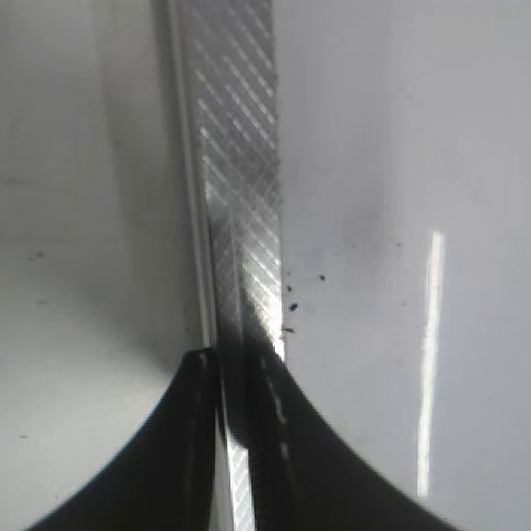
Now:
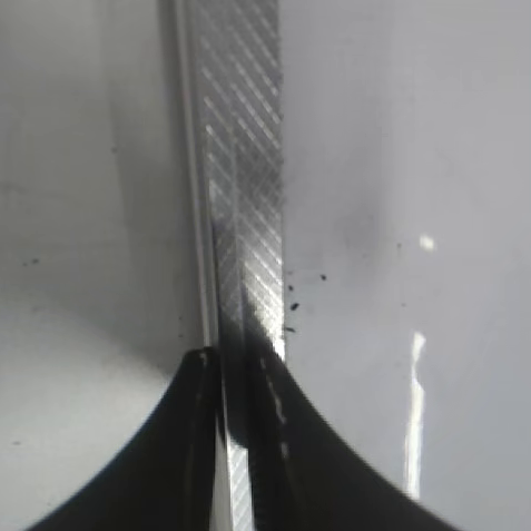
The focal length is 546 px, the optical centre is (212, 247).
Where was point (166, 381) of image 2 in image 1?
[168, 379]
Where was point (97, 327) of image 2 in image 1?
[100, 322]
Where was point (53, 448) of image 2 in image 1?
[58, 442]
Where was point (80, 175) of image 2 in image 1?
[82, 169]
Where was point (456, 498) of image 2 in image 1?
[465, 494]
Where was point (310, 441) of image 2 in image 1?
on the gripper
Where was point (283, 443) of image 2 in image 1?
on the gripper
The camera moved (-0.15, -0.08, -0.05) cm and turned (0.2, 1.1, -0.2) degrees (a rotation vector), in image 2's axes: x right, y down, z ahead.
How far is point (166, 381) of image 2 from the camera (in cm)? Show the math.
Same point in image 1: (168, 379)
Lens distortion: small
Without the rotation = (168, 379) rotated by (-0.2, -1.1, 0.2) degrees = (157, 381)
Shift in x = 157 - 166 = -9 px, too small to triangulate
Estimated depth: about 12.4 cm
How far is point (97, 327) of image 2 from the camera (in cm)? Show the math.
Same point in image 1: (100, 322)
Lens distortion: small
Without the rotation = (100, 322) rotated by (-0.2, -1.1, 0.2) degrees = (89, 324)
Shift in x = 89 - 97 = -8 px, too small to triangulate
Estimated depth: about 11.5 cm
